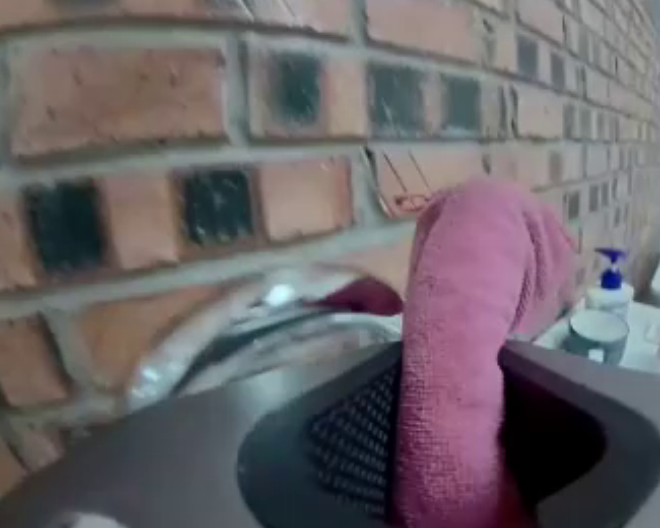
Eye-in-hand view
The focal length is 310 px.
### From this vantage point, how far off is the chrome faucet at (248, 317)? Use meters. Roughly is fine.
0.10 m.

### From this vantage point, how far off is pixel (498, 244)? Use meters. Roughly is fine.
0.09 m.

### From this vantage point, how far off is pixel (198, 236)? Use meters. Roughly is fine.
0.17 m.

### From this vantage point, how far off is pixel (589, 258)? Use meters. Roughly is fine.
0.40 m.

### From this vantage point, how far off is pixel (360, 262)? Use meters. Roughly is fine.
0.21 m.

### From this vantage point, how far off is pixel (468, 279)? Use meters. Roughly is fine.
0.09 m.

